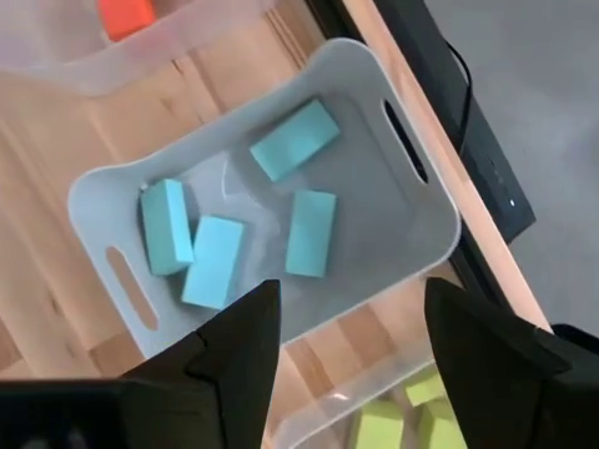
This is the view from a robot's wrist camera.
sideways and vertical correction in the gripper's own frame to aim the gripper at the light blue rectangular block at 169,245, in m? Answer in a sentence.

Aligning the claw with the light blue rectangular block at 169,245 in the gripper frame takes 0.110 m left and 0.049 m down.

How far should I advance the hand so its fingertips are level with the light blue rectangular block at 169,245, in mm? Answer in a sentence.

In the pointing direction, the distance still to close between the jaws and the light blue rectangular block at 169,245 is 148 mm.

